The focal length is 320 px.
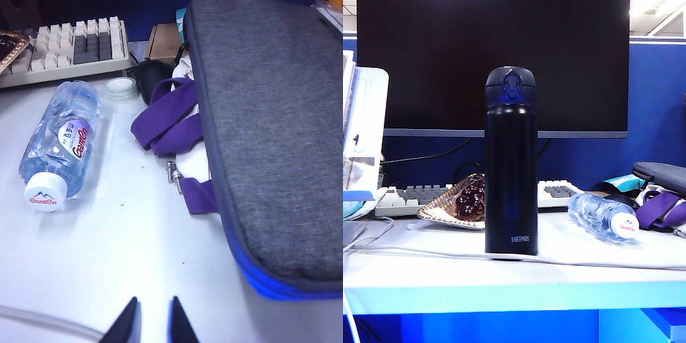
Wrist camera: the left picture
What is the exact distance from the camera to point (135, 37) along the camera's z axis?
66.6 cm

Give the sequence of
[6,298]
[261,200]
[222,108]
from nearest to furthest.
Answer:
[261,200] → [6,298] → [222,108]

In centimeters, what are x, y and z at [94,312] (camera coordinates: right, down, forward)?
(-5.1, 9.5, 22.2)

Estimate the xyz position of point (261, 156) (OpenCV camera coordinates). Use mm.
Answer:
(65, -11, 233)

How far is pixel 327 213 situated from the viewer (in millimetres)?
183

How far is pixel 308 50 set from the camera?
332mm

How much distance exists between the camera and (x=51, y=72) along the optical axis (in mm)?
499

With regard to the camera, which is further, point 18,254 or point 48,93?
point 48,93

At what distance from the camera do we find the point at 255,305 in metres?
0.211

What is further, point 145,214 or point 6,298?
point 145,214

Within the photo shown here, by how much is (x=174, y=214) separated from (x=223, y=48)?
188 mm

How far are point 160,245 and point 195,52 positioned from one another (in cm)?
21.8

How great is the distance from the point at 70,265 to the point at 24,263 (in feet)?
0.125

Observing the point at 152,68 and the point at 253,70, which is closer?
the point at 253,70

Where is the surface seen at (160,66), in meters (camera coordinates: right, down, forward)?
(-0.015, -0.145, 0.448)

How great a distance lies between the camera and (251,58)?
0.330 m

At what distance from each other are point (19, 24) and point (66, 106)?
1.285ft

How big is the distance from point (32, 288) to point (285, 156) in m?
0.206

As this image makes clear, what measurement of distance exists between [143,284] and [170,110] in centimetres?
18.4

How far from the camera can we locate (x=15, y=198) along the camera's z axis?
0.322m

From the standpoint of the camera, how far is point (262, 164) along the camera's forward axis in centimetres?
22.6

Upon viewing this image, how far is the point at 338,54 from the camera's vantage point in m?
0.321

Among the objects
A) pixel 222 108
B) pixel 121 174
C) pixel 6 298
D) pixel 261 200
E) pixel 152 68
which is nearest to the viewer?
pixel 261 200
